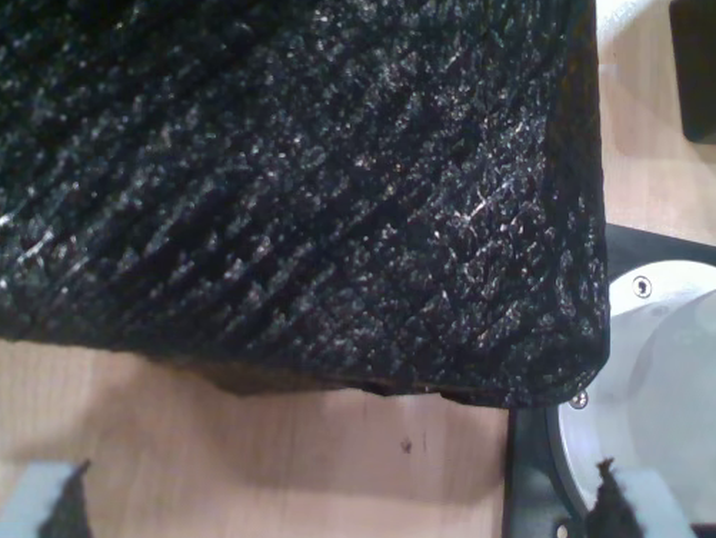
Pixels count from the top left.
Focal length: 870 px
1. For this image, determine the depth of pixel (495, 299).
9.0 inches
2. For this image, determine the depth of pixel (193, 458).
11.4 inches
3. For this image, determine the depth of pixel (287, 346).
8.4 inches
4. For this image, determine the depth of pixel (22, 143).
7.8 inches
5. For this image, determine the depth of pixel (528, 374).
9.1 inches
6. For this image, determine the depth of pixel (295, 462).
11.8 inches
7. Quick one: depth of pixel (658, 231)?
14.3 inches
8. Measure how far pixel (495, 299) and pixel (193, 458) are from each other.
4.8 inches
